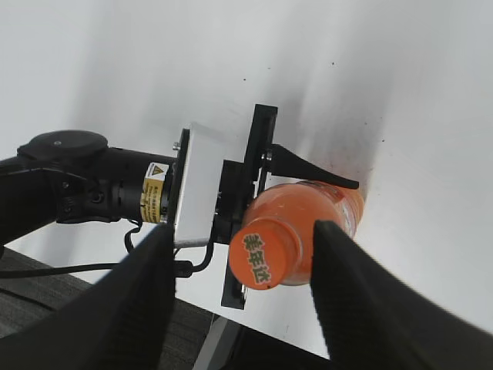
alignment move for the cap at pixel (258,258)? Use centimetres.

Slide 0.6 centimeters to the right and 2.9 centimeters down.

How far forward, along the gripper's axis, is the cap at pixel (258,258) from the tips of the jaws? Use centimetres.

Still 3.3 centimeters.

